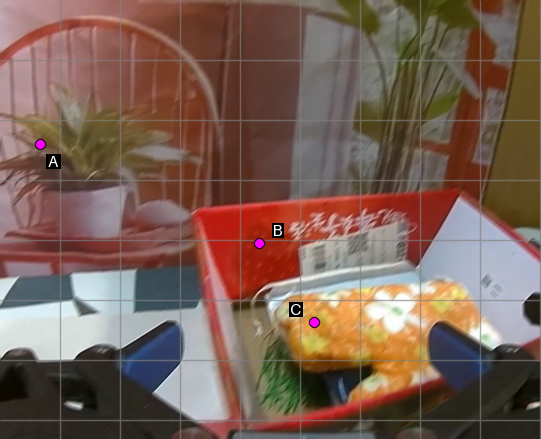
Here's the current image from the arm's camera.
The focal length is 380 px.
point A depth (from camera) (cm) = 46.7
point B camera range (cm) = 36.5
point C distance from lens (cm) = 27.9
